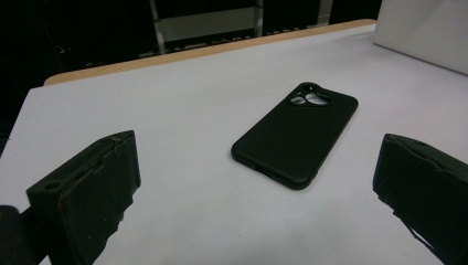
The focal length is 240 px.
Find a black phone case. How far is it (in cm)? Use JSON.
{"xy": [283, 147], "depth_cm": 21.8}
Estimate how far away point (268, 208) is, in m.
0.181
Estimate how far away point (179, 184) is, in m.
0.199
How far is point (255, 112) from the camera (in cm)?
28.3
